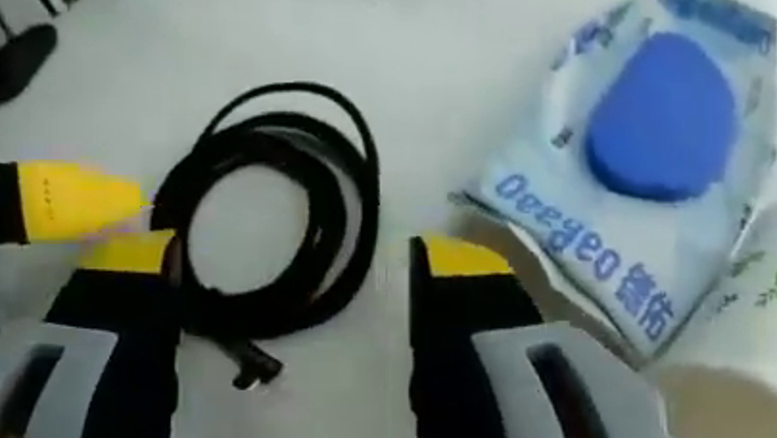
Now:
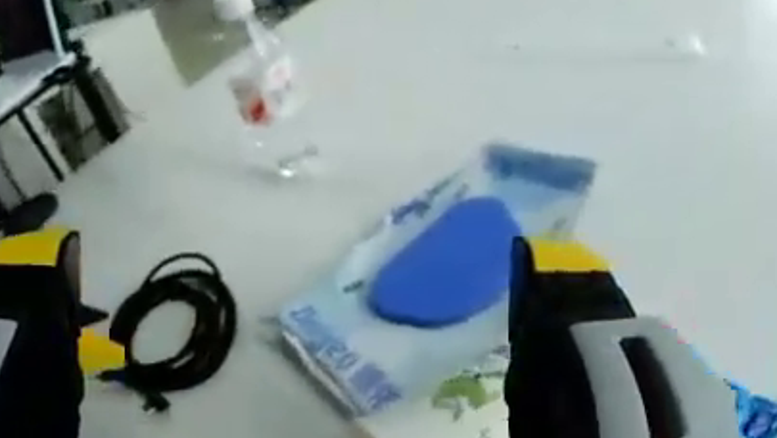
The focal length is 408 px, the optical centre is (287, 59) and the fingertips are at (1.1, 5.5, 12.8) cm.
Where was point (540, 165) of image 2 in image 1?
[723, 10]
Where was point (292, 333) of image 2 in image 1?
[513, 221]
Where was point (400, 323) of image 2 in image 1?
[640, 198]
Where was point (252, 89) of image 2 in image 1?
out of view
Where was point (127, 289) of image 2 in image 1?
[175, 151]
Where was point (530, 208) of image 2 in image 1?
[726, 58]
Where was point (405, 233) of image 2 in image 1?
[601, 66]
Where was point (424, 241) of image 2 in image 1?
[631, 79]
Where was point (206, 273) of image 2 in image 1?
[308, 118]
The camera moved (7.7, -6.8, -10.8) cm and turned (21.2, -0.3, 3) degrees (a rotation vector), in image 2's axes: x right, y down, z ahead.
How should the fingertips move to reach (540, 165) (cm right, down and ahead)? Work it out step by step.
Match in image 1: (723, 10)
Lens distortion: too large to triangulate
Estimated depth ~ 24.0 cm
Right of the camera ~ 17.8 cm
Down from the camera ~ 7.4 cm
From the fingertips = (right, down, depth) - fingertips = (17.8, 7.4, 24.0) - (1.1, 5.5, 12.8) = (16.7, 1.9, 11.2) cm
Between the fingers? no
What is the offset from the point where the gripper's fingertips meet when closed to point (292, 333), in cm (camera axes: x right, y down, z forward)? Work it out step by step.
Match in image 1: (513, 221)
Lens distortion: too large to triangulate
Estimated depth ~ 19.4 cm
Right of the camera ~ 0.3 cm
Down from the camera ~ 15.5 cm
From the fingertips = (right, down, depth) - fingertips = (0.3, 15.5, 19.4) - (1.1, 5.5, 12.8) = (-0.8, 10.0, 6.6) cm
Between the fingers? no
